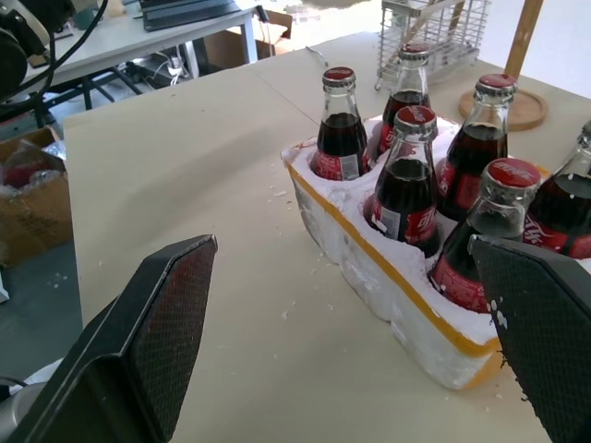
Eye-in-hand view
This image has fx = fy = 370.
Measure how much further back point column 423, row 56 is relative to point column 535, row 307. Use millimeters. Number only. 256
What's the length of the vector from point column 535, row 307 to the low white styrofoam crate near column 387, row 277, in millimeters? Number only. 205
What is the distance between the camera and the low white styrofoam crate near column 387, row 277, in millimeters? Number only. 276
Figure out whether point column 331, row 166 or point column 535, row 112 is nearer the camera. point column 331, row 166
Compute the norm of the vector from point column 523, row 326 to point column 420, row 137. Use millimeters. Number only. 190
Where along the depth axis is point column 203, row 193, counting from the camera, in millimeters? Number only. 519
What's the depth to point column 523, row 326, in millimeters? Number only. 78
